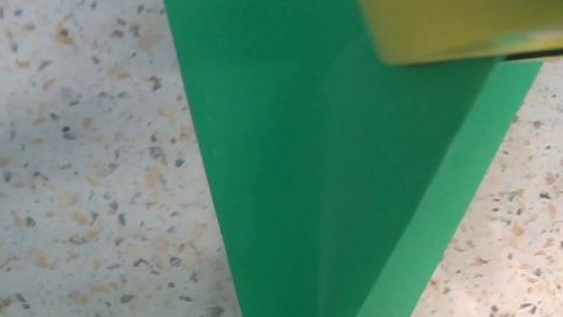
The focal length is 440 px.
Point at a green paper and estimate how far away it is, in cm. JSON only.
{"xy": [347, 161], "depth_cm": 10.4}
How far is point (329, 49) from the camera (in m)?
0.107
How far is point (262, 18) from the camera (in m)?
0.110
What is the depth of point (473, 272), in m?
0.114
